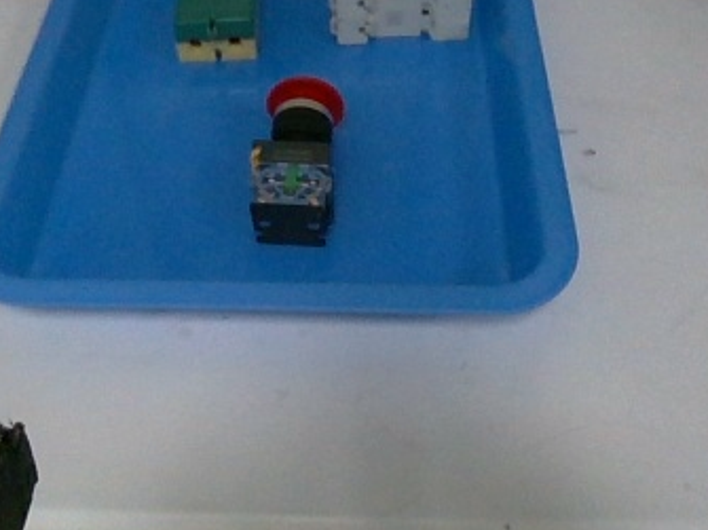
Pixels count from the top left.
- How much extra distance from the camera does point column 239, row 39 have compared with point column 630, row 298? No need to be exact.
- 3 inches.
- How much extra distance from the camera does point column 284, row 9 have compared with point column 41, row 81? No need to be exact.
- 3 inches.
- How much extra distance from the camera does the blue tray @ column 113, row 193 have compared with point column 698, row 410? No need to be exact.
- 3 inches.
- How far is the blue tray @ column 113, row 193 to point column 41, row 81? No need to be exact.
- 3 inches.
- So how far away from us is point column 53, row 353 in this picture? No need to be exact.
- 14 inches.
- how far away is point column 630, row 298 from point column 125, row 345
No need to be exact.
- 9 inches.
